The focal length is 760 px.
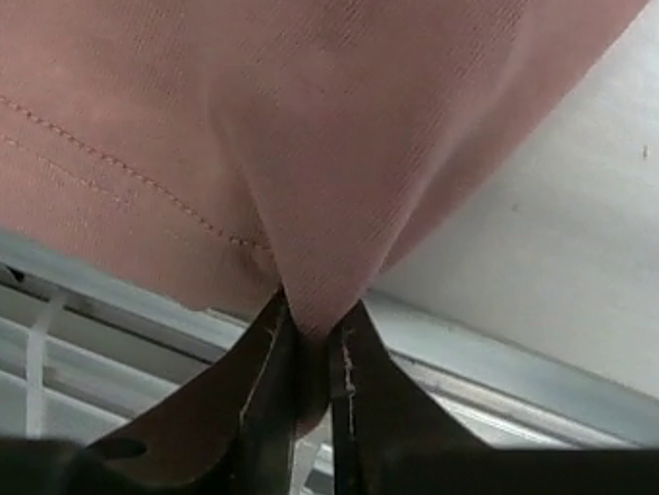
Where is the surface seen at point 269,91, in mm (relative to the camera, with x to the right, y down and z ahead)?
(-9, -24, 117)

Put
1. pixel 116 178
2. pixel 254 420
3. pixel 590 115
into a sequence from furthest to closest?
pixel 116 178 > pixel 590 115 > pixel 254 420

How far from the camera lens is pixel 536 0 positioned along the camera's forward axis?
10.2 centimetres

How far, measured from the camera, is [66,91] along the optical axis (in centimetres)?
13.0

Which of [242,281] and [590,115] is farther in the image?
[242,281]

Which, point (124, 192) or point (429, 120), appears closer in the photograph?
point (429, 120)

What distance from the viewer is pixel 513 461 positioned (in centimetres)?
3.4

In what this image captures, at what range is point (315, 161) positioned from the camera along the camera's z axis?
119mm

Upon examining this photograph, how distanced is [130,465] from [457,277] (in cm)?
8.0

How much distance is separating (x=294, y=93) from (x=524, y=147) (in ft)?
0.124

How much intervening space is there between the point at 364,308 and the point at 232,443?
0.178ft

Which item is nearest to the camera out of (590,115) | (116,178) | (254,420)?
(254,420)

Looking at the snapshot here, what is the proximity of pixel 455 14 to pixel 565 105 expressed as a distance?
24 millimetres

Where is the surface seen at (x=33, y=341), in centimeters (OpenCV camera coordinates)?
(-6.9, 2.2, 17.8)

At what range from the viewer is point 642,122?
114mm

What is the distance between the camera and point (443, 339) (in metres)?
0.146

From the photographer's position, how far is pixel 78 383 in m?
0.182

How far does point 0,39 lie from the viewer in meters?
0.128

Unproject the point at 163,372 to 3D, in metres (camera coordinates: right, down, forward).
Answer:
(-0.038, 0.028, 0.175)

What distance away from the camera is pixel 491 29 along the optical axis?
105 mm

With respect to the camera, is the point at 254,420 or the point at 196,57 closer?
the point at 254,420

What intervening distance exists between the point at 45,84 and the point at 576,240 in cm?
9.5

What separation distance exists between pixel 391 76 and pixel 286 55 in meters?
0.016
